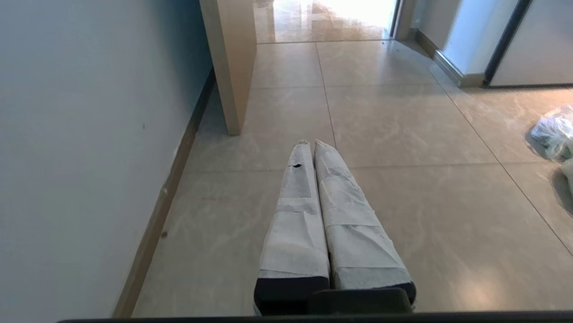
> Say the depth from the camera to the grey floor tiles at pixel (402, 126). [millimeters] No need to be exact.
1247 millimetres
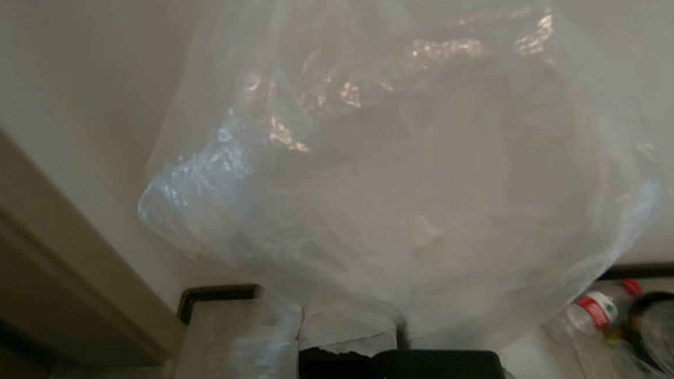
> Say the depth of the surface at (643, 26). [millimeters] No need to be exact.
417 millimetres
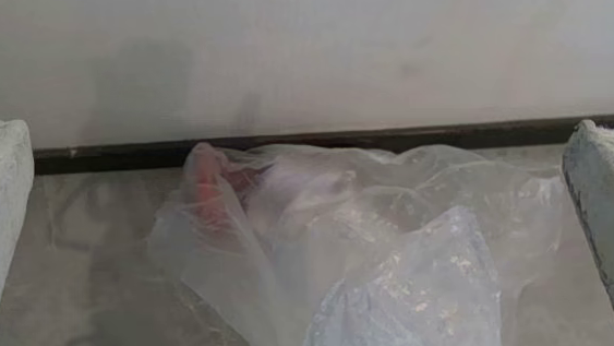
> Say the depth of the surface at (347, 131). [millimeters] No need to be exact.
710 millimetres
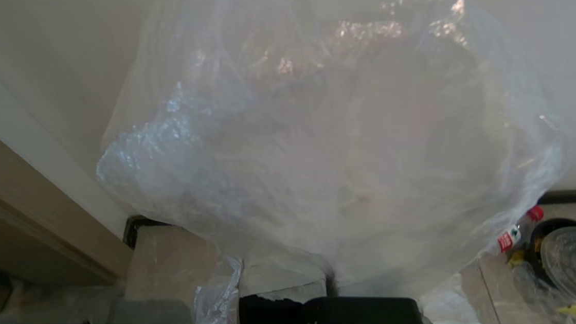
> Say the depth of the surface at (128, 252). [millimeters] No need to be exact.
776 millimetres
